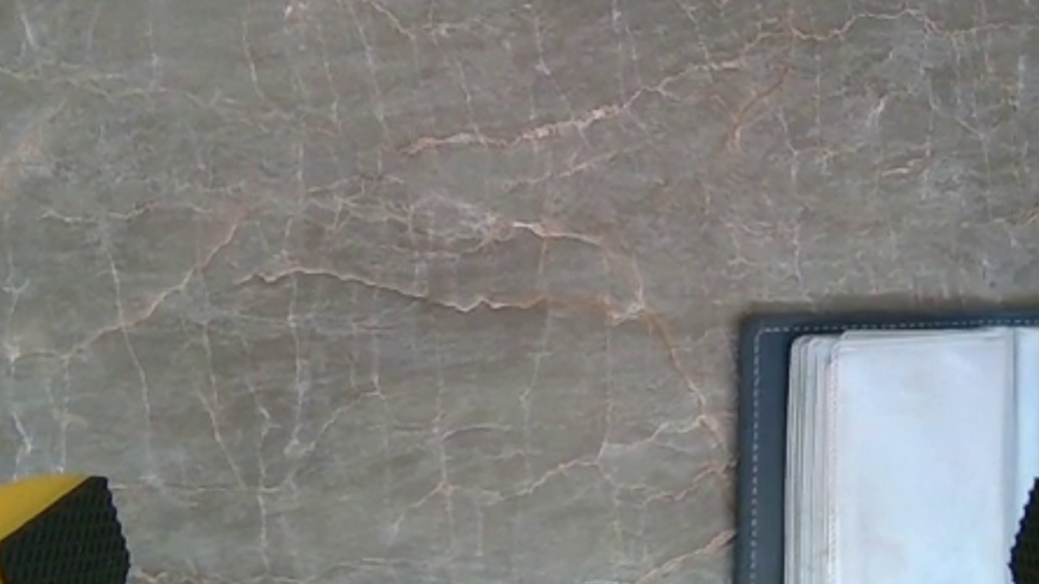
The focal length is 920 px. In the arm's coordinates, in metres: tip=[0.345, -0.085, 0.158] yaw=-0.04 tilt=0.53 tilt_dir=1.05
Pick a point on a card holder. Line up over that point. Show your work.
Card holder: pixel (953, 407)
Spot straight below the gripper: (425, 328)
Gap right in the image ≈ 0.145 m
Gap up in the image ≈ -0.028 m
Image right, in the arm's axes = (cos(yaw), sin(yaw)) = (cos(-0.04), sin(-0.04)) = (0.999, -0.040)
Image up, in the arm's axes = (-sin(yaw), cos(yaw)) = (0.040, 0.999)
Move = gap right × image right + gap up × image up = 0.145 × (0.999, -0.040) + (-0.028) × (0.040, 0.999) = (0.144, -0.034) m
New position = tip + move = (0.345, -0.085) + (0.144, -0.034) = (0.489, -0.119) m
Length of the move = √(0.144² + (-0.034)²) = 0.148 m
Lined up to begin with (within 0.02 m)? 0.148 ≥ 0.02, so no
